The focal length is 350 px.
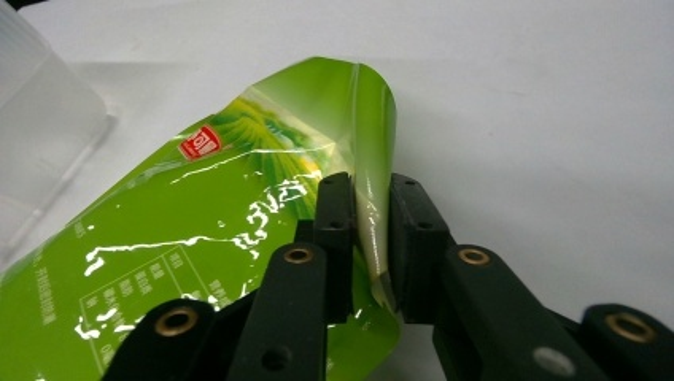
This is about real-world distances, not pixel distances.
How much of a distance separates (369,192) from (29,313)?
11.2cm

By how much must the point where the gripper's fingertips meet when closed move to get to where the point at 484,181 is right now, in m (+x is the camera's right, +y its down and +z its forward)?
(0.045, -0.010, 0.013)

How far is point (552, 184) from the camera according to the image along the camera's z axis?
0.116m

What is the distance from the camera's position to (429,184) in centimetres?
13.2

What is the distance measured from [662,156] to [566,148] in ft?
0.084

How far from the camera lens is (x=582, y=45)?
5.52 inches

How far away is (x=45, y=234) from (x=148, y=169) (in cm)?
11.0

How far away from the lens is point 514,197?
0.118 meters

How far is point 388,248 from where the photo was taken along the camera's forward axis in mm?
87

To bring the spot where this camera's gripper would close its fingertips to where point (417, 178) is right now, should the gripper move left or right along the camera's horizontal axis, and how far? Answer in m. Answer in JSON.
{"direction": "right", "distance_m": 0.023}

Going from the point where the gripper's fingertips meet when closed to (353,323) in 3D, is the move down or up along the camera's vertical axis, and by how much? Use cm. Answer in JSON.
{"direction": "down", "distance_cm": 2.7}

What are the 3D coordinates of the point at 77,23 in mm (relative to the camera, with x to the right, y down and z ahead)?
(-282, -182, 373)

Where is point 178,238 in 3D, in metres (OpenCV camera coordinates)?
(-0.051, 0.016, 0.112)

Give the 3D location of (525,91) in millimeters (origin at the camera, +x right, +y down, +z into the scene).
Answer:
(76, -40, 138)

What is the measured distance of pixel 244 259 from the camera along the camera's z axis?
101 millimetres

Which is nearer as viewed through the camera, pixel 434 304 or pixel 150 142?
pixel 434 304

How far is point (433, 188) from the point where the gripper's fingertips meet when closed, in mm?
34

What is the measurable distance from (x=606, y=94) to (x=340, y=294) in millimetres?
124

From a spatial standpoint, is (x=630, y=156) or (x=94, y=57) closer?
(x=630, y=156)

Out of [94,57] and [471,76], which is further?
[94,57]

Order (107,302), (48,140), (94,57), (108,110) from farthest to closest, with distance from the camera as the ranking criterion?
(94,57) → (108,110) → (48,140) → (107,302)

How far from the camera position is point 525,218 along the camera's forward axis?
0.114 metres

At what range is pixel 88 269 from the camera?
114 millimetres

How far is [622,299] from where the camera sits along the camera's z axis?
94mm

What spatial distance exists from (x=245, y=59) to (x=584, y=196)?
196 millimetres

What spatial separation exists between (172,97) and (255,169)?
14.1 centimetres

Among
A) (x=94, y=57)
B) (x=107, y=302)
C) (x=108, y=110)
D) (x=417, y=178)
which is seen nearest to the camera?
(x=107, y=302)
